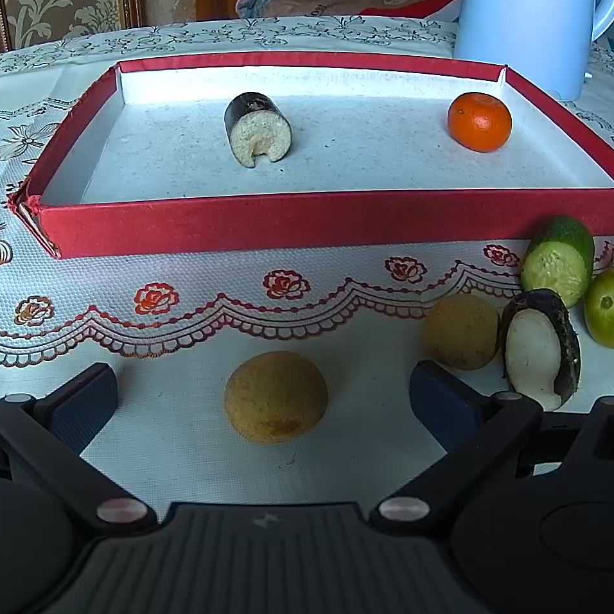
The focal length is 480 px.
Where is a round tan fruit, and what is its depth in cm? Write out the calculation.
Location: (275, 397)
Opposite edges: (225, 413), (325, 380)
Apparent size = √((325 - 225)² + (413 - 380)²) = 105 px
Physical size ≈ 3.1 cm
Depth = focal length · physical size / apparent size = 480 · 3.1 / 105 = 14.2 cm
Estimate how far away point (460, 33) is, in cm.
44.7
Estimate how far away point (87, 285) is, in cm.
19.8
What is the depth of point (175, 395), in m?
0.157
